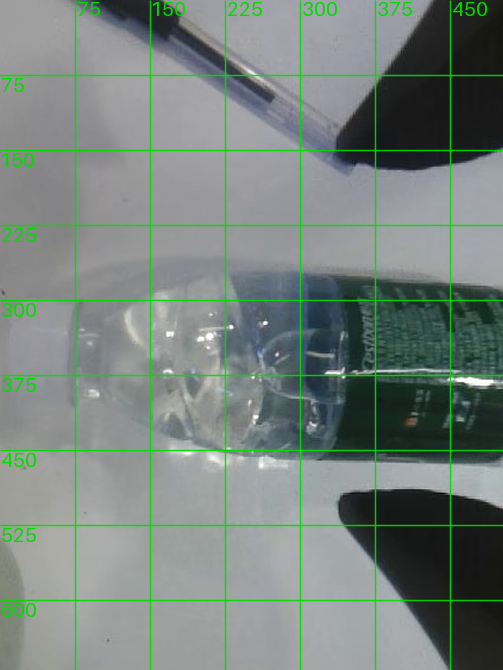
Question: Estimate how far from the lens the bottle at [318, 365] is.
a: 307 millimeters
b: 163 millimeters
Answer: b

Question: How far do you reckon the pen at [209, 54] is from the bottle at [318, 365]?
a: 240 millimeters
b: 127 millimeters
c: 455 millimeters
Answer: b

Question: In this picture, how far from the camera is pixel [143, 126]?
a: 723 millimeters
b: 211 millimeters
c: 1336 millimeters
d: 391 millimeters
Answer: b

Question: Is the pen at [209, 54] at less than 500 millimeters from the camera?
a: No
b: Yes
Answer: b

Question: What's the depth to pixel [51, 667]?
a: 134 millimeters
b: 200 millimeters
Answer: b

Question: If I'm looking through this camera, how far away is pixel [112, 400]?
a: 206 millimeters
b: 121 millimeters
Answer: a

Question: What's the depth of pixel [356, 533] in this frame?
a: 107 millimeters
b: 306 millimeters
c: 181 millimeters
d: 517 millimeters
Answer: a

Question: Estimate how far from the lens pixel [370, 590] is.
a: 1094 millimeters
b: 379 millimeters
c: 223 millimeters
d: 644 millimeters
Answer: c

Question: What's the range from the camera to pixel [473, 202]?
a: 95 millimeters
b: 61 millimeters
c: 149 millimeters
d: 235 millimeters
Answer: d

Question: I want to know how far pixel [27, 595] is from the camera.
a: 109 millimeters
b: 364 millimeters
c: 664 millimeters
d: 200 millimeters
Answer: d

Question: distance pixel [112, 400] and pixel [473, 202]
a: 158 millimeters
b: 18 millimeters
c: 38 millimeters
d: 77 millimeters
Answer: a

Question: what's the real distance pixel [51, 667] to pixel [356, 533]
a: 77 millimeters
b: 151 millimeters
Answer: b

